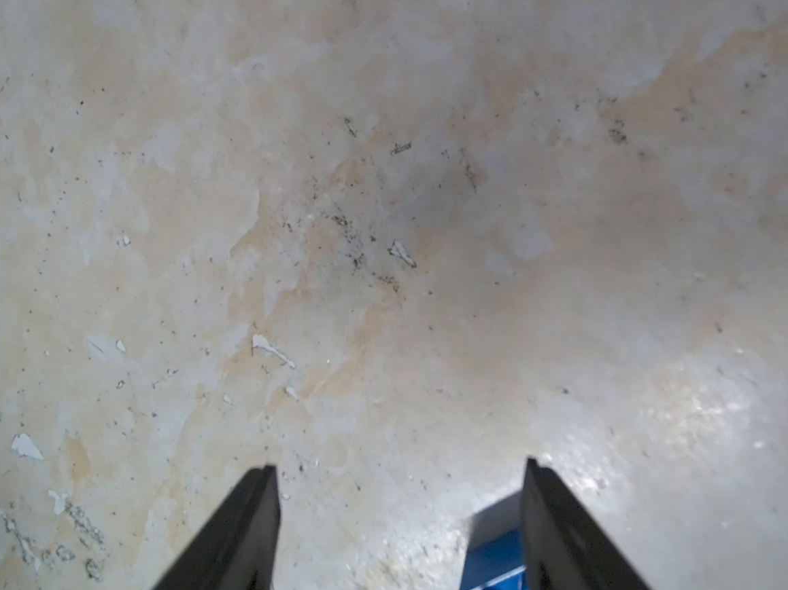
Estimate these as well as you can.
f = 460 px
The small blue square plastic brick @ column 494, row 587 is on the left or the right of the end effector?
right
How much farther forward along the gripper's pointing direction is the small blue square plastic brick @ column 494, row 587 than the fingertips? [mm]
approx. 18 millimeters
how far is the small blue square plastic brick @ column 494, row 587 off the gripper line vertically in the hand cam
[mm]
65 millimeters down
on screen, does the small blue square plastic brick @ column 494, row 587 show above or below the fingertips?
below
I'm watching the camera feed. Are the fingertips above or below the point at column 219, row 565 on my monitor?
above
